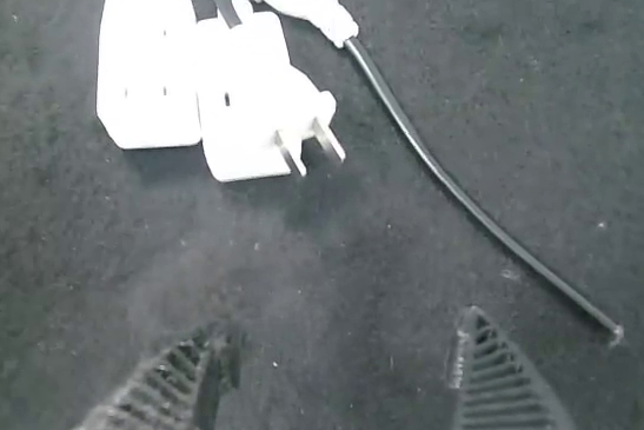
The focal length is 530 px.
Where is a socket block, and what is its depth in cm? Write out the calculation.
Location: (147, 68)
Endpoints: (98, 66), (194, 64)
Apparent span = √((194 − 98)² + (66 − 64)²) = 96 px
True span ≈ 3.0 cm
Depth = focal length × true span / apparent span = 530 × 3.0 / 96 = 16.6 cm
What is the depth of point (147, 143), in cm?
17.5
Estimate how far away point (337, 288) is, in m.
0.17
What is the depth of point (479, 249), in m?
0.17
